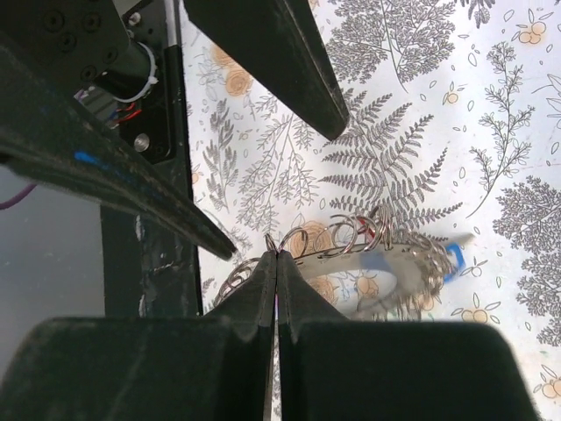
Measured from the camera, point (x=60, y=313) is 400 mm away.
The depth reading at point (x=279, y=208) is 308 mm.
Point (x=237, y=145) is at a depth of 330 mm.
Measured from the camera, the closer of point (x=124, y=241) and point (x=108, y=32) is point (x=108, y=32).
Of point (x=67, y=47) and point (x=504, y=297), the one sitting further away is point (x=504, y=297).
